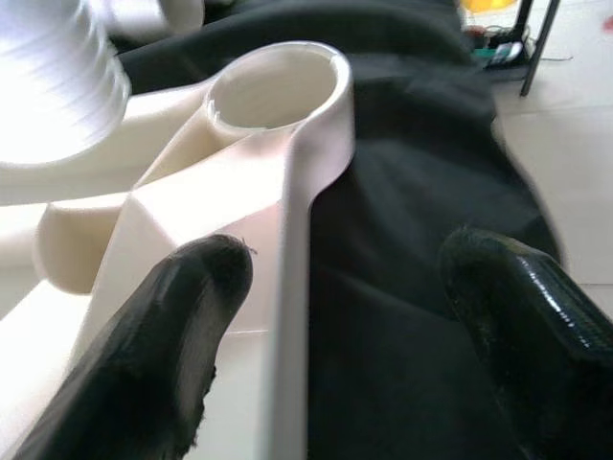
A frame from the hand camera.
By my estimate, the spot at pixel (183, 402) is 6.3 centimetres from the camera.
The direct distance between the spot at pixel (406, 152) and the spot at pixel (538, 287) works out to 14.5 centimetres.
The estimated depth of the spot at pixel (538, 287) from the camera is 6.7 centimetres.
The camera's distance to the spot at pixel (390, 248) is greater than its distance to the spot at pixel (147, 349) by 11.7 centimetres.
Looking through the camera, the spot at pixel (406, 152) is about 20.3 centimetres away.
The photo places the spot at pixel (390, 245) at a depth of 17.6 centimetres.
